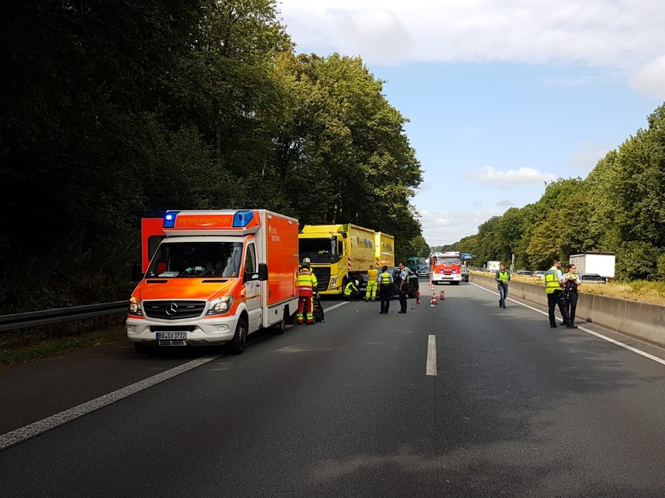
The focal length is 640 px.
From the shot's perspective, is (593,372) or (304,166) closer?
(593,372)

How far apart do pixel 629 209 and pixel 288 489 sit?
2197 inches

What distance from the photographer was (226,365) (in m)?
9.89

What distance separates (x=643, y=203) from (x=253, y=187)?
33009 millimetres

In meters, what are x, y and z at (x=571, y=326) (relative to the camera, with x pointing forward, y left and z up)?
(15.96, -6.04, -1.96)

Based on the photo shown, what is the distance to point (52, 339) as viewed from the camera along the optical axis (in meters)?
13.0

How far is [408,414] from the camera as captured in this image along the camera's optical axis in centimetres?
654

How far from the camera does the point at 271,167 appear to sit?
42.3 m

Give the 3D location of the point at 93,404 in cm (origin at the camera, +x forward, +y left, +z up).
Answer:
(714, 266, -174)

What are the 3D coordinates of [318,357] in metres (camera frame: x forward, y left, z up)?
(10.64, 0.24, -1.82)

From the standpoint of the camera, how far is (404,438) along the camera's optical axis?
5.63 m

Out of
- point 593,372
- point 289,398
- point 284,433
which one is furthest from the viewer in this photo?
point 593,372

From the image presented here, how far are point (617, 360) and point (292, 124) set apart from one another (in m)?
34.0

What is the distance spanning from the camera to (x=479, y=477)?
14.9 ft

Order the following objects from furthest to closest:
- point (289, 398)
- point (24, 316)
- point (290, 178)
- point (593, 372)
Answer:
point (290, 178), point (24, 316), point (593, 372), point (289, 398)

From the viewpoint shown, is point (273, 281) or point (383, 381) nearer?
point (383, 381)

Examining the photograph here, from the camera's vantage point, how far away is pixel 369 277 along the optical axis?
26474 mm

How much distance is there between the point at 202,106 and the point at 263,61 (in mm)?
4638

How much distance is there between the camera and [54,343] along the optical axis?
12217 millimetres

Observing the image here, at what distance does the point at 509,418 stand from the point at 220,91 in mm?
23316

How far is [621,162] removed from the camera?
55692 mm

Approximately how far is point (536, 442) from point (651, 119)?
54.1 metres

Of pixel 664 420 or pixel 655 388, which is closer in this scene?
pixel 664 420
